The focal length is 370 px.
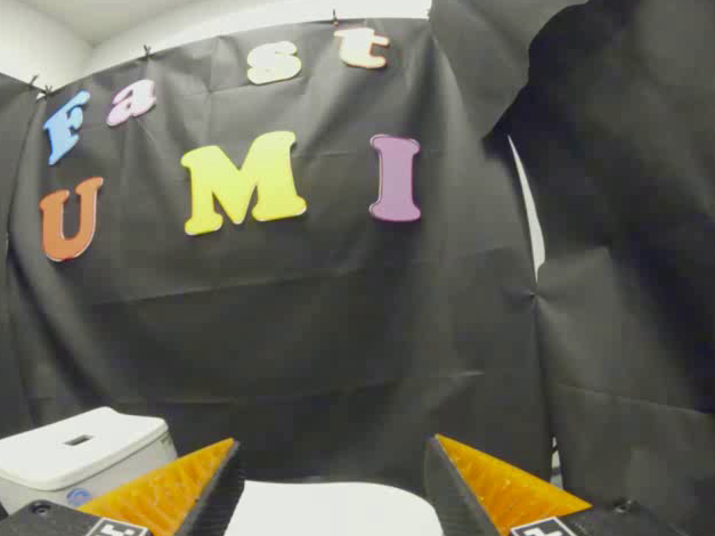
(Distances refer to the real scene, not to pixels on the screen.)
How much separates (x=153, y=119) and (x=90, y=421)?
120.4cm

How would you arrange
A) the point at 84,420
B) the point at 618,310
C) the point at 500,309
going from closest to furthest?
the point at 84,420
the point at 618,310
the point at 500,309

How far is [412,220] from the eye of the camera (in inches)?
43.23

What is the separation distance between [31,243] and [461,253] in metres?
1.655

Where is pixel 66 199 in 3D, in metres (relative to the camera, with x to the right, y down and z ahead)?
(-1.164, -0.361, 1.114)

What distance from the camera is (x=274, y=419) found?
1077 millimetres

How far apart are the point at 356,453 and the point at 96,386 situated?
1.027m

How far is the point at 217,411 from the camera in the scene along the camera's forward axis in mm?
1077

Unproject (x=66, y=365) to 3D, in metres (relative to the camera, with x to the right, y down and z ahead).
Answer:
(-1.168, 0.417, 1.077)

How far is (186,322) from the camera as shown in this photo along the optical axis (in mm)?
1094

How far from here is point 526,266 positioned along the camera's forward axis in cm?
98.2

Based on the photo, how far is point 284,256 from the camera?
1.097 meters

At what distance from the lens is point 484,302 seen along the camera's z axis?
103.2cm

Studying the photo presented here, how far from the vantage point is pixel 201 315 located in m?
1.094

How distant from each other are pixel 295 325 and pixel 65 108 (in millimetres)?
1610

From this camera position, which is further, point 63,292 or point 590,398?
point 63,292

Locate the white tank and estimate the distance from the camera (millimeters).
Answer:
(75, 456), 355 millimeters
